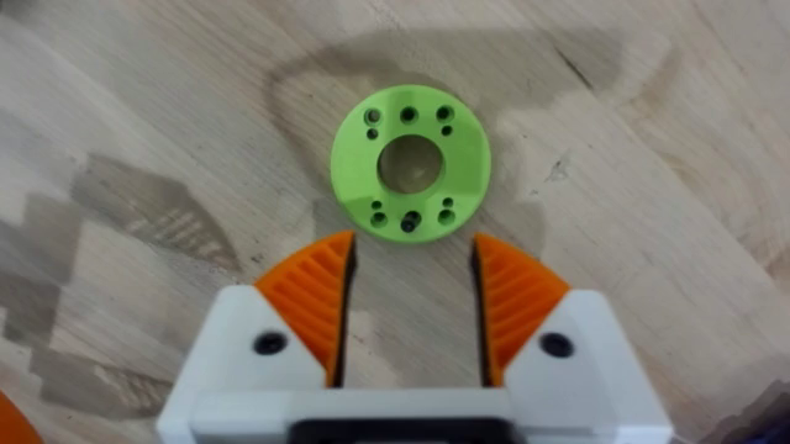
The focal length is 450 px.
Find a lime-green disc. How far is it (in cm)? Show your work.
Pixel: (415, 111)
Opposite edges: (331, 164), (489, 164)
Span in the image = 489 - 331 = 158 px
Physical span ≈ 8.6 cm
Depth = focal length × physical span / span in the image = 450 × 8.6 / 158 = 24.5 cm
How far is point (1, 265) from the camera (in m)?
0.280
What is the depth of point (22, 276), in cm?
28.2
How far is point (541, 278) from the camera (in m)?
0.138
